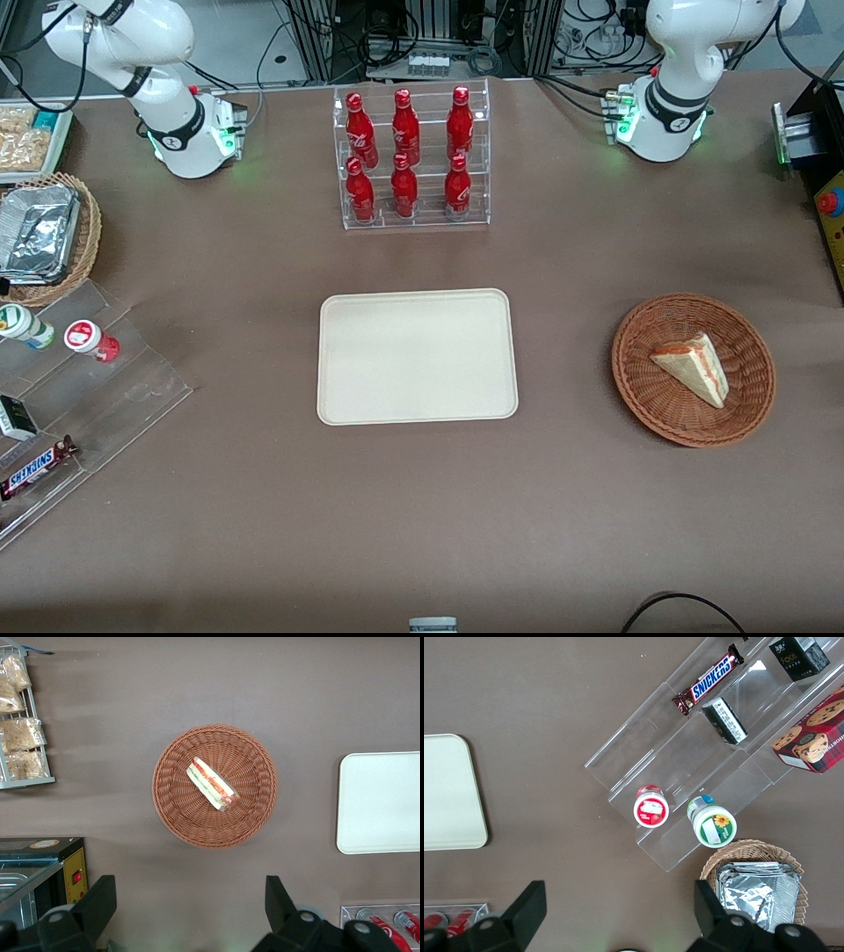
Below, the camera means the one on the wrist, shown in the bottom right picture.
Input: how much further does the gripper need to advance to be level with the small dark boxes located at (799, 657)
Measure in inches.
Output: 9.4 inches
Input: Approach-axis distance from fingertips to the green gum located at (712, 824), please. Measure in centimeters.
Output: 17.6 centimeters
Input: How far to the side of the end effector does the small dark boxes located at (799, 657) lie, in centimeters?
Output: Right 24.3 centimeters
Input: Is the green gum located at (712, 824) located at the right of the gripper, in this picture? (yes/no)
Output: Yes
